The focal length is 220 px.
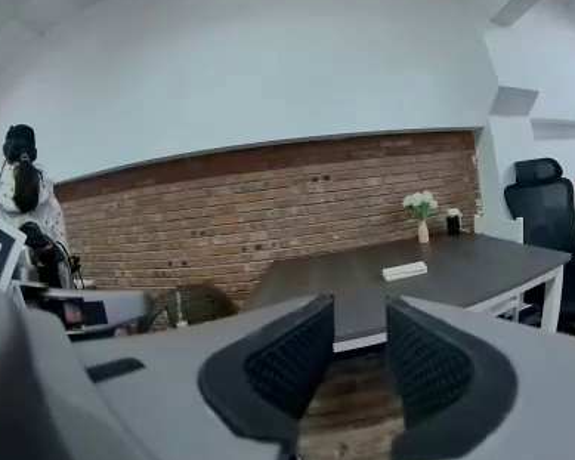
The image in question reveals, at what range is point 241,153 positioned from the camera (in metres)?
1.320

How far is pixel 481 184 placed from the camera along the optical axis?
3.594 ft

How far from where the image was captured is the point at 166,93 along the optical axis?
3.988 ft

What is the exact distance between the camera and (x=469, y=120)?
0.946m

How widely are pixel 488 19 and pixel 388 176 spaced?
1.298 meters

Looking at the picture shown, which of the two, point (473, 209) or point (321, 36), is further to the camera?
point (473, 209)

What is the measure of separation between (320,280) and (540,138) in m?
1.922

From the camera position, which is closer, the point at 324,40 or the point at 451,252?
the point at 451,252

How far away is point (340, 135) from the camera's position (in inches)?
44.13

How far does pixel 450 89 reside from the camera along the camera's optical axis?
3.066ft

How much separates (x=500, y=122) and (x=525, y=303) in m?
1.177

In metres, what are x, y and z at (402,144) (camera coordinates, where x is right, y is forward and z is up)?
(0.689, 1.166, 0.520)

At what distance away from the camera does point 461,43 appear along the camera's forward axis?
0.854 meters

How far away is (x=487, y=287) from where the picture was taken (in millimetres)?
492

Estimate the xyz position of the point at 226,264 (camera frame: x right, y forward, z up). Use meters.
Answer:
(-0.367, 1.418, -0.207)

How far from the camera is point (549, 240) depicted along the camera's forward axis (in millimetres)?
748

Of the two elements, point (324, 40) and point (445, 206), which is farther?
point (445, 206)

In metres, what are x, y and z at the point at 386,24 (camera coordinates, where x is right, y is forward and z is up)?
(0.535, 0.936, 1.282)

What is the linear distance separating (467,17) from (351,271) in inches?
72.47

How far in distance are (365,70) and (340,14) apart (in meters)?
0.456

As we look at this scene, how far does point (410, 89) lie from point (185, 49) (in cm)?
144.0
